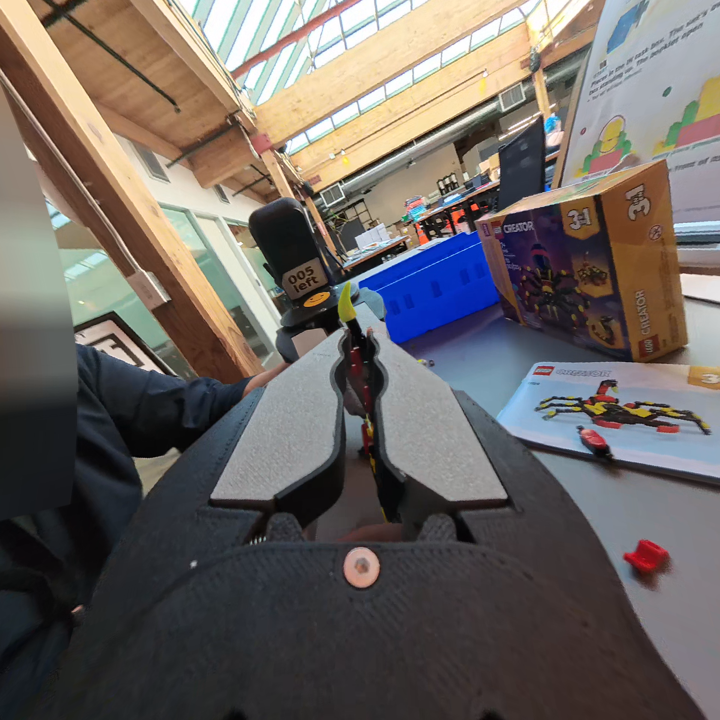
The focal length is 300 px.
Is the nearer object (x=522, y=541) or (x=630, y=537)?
(x=522, y=541)

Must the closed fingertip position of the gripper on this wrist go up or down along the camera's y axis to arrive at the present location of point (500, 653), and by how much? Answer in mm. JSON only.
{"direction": "down", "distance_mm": 54}

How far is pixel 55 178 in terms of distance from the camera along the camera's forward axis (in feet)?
3.02

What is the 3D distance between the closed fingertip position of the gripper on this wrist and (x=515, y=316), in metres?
0.32

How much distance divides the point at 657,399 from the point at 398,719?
26.2 cm

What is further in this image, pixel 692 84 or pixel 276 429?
pixel 692 84

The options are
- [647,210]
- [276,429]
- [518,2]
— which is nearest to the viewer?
[276,429]

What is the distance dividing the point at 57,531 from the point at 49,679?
118mm

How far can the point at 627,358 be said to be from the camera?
24.5 centimetres

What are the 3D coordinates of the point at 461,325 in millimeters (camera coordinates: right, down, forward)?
(159, -54, 473)

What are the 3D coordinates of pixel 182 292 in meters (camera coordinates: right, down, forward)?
(-0.616, -0.233, 1.046)

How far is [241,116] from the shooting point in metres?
4.21

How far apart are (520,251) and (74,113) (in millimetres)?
1310

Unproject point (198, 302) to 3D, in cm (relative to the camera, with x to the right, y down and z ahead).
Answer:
(-57.7, -20.7, 108.0)

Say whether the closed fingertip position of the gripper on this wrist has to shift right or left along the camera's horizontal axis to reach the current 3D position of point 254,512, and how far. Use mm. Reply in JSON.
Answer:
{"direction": "left", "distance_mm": 21}

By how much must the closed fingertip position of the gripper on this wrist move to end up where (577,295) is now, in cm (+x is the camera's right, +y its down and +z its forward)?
(18.9, -4.2, 10.9)

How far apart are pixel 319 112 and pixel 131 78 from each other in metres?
2.41

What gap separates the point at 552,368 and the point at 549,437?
88mm

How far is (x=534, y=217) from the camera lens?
0.27 m

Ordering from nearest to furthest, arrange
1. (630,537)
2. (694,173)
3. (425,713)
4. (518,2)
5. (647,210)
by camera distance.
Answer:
(425,713) < (630,537) < (647,210) < (694,173) < (518,2)

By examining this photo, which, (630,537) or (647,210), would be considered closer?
(630,537)

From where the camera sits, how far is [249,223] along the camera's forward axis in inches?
8.79

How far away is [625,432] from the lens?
19.5cm

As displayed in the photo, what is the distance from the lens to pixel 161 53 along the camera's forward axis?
301.0 centimetres

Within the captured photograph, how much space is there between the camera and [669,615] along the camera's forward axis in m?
0.12

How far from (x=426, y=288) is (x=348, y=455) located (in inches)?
11.45

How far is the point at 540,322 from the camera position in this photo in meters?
0.34
